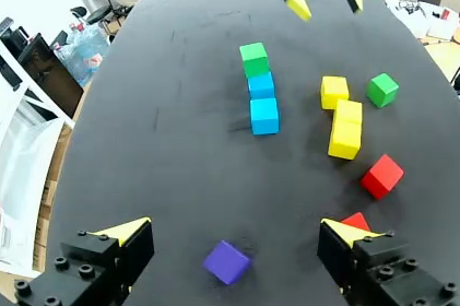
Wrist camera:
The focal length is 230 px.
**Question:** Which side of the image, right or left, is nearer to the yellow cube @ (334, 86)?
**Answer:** right

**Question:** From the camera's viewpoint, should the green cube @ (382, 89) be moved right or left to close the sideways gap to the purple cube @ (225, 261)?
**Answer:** left

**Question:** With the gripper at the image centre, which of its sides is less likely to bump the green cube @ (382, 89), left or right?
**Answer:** left

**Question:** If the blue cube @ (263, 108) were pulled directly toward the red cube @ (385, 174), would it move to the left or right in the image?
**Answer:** right

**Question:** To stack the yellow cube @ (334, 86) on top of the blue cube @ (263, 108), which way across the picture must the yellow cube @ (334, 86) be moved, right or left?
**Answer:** left

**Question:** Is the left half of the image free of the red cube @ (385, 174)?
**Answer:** yes

